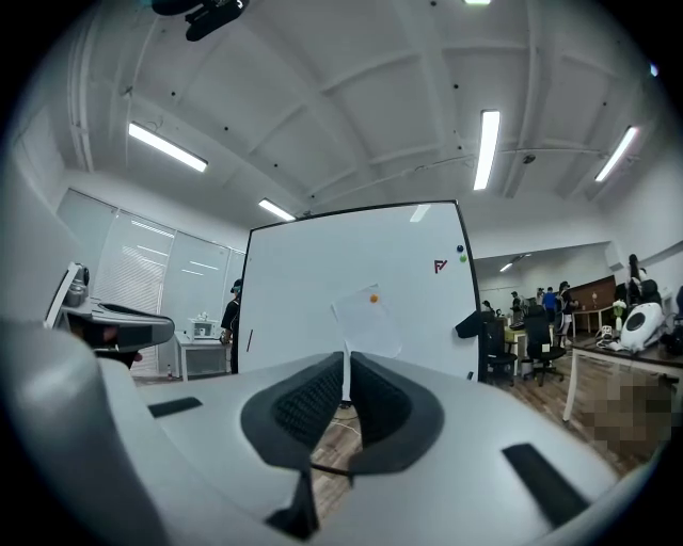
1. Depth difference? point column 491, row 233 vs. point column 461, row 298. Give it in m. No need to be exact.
Point column 491, row 233 is 2.6 metres farther back.
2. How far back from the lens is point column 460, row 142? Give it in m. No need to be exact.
That's 1.9 metres.
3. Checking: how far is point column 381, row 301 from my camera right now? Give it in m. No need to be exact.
I'd say 0.7 metres.
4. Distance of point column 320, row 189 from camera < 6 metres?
yep
